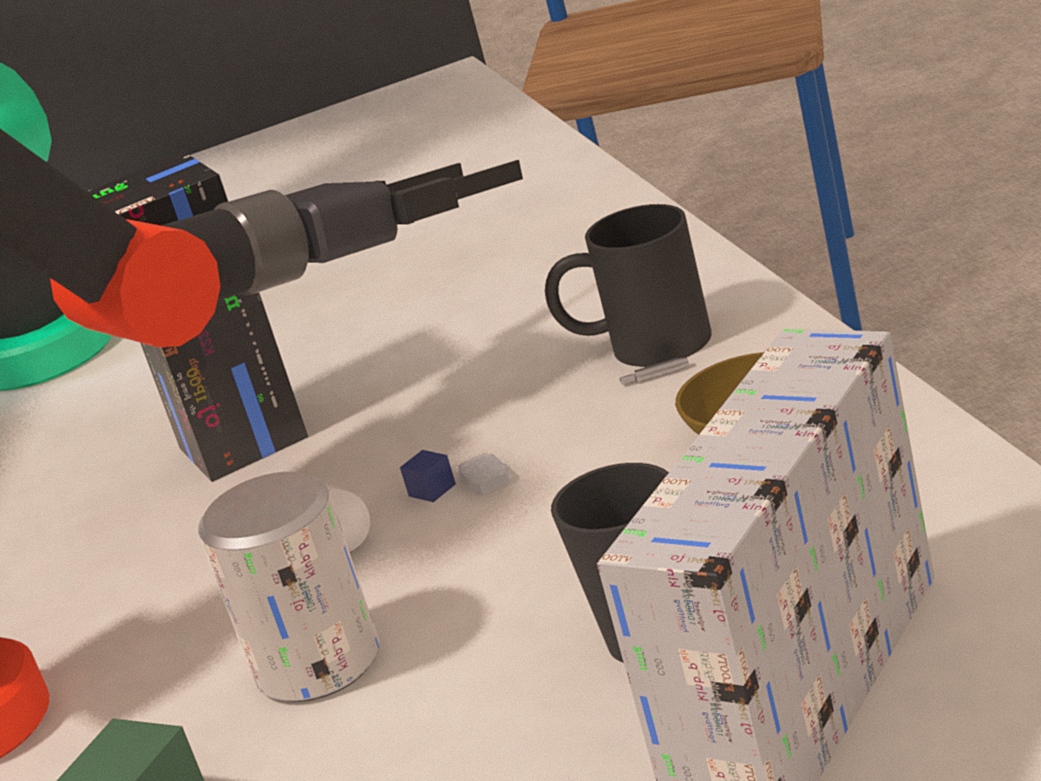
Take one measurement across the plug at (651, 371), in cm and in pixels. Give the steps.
Physical span: about 4.8 cm
Opposite edges: (619, 381), (688, 361)
Span in the image = sqrt((688 - 619)^2 + (381 - 361)^2) = 72 px
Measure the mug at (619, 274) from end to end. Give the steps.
Physical span: about 10.8 cm
Opposite edges: (606, 216), (640, 366)
Span in the image = sqrt((640 - 606)^2 + (366 - 216)^2) = 154 px
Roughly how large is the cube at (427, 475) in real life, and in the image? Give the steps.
Physical span: about 3.4 cm
Opposite edges: (420, 451), (435, 500)
Span in the image = sqrt((435 - 420)^2 + (500 - 451)^2) = 51 px
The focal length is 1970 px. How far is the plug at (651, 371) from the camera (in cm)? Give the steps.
Depth = focal length * physical span / span in the image = 1970 * 4.8 / 72 = 131.3 cm
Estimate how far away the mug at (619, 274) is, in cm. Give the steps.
Depth = focal length * physical span / span in the image = 1970 * 10.8 / 154 = 138.2 cm
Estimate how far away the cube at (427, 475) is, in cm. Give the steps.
Depth = focal length * physical span / span in the image = 1970 * 3.4 / 51 = 131.3 cm
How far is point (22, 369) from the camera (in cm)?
156.7
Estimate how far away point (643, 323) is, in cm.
132.9
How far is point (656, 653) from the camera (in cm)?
87.3
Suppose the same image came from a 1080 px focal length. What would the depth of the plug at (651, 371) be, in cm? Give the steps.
Depth = focal length * physical span / span in the image = 1080 * 4.8 / 72 = 72.0 cm
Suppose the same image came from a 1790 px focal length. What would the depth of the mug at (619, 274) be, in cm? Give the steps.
Depth = focal length * physical span / span in the image = 1790 * 10.8 / 154 = 125.5 cm
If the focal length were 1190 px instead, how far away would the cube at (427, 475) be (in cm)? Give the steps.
Depth = focal length * physical span / span in the image = 1190 * 3.4 / 51 = 79.3 cm
